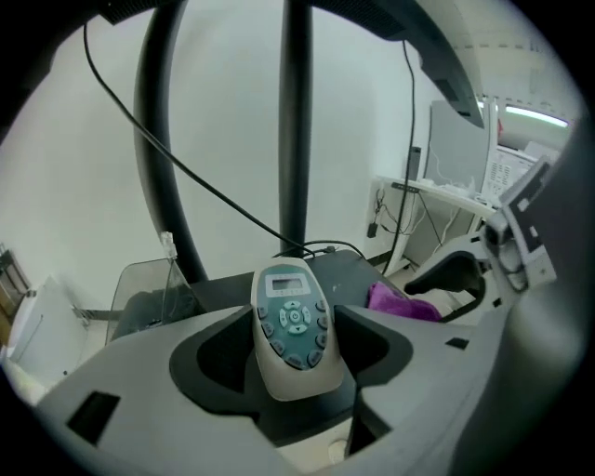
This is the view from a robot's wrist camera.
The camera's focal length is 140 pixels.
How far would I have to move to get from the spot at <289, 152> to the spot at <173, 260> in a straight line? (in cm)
20.0 centimetres
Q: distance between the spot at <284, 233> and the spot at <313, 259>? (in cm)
7.9 centimetres
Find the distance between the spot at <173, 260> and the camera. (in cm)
11.4 centimetres
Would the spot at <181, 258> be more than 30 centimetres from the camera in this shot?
No
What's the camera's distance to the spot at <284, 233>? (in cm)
24.9 centimetres
